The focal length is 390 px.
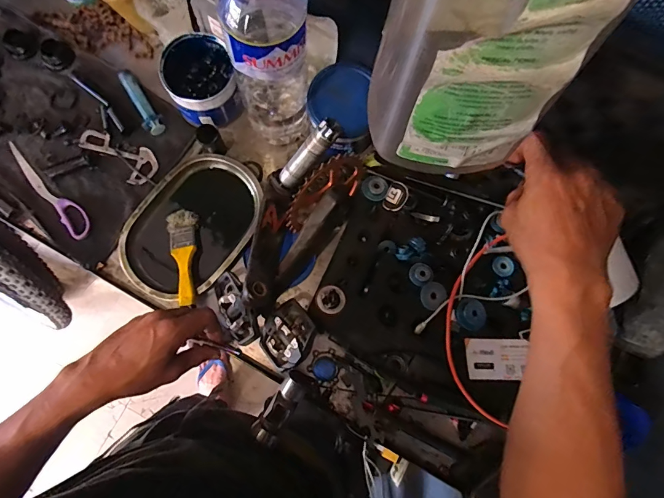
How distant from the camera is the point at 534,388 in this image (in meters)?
0.34

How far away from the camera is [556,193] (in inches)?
13.32

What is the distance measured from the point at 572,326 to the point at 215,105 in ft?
1.58

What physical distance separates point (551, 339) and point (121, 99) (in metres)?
0.63

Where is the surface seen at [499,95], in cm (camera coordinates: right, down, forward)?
(4.5, -4.2, 10.9)

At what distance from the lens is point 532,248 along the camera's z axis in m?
0.34

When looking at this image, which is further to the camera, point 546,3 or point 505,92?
point 505,92

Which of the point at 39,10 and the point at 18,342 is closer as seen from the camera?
the point at 39,10

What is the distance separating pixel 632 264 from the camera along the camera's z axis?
0.49 metres

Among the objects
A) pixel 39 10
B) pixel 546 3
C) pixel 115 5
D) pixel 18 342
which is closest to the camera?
pixel 546 3

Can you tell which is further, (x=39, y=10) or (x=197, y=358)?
(x=39, y=10)

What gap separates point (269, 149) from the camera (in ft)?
1.96

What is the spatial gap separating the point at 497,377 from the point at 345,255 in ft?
0.79

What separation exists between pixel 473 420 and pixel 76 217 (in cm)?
63.2

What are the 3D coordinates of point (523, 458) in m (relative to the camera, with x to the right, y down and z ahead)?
(0.156, 0.172, 0.327)

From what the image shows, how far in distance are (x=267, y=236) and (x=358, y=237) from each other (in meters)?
0.13

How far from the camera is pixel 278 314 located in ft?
1.67

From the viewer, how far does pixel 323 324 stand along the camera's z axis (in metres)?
0.51

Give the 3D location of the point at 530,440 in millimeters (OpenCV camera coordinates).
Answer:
(161, 156, 326)

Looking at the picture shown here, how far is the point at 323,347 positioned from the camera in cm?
55.2

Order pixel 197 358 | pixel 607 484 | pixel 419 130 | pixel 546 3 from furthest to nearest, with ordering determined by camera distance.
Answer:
pixel 197 358 > pixel 607 484 > pixel 419 130 > pixel 546 3

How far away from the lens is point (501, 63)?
0.10m

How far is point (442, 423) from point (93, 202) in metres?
0.59
